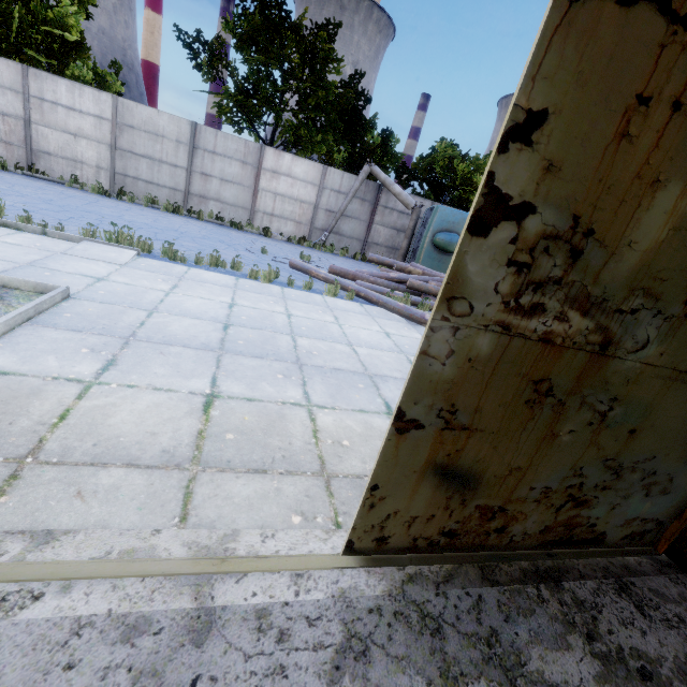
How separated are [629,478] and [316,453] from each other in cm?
232

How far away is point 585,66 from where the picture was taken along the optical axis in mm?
1240

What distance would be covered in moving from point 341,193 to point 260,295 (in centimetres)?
1186

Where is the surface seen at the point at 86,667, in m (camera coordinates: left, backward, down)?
(1.01, -1.34, 1.27)

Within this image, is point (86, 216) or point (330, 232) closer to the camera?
point (86, 216)

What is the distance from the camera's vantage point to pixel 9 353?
10.3 ft

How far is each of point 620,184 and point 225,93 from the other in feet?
64.5

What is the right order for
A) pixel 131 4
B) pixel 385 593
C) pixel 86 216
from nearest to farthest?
1. pixel 385 593
2. pixel 86 216
3. pixel 131 4

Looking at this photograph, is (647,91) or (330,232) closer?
(647,91)

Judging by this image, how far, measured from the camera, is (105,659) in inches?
54.3

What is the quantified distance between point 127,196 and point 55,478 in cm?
1626

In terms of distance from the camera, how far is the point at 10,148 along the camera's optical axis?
44.3 ft

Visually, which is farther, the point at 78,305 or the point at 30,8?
the point at 30,8

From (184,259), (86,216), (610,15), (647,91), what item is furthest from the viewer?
(86,216)

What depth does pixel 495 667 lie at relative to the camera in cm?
174

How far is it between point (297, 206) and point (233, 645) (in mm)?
17222

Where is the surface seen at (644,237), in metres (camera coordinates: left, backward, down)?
(-1.40, -1.60, -0.49)

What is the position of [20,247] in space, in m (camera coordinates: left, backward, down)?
(5.43, -5.78, -1.62)

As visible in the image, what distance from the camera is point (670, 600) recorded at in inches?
96.3

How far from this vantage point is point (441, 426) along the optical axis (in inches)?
71.0

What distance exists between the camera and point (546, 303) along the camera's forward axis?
163 centimetres

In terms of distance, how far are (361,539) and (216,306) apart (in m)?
4.66

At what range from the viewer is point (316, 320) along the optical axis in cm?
648
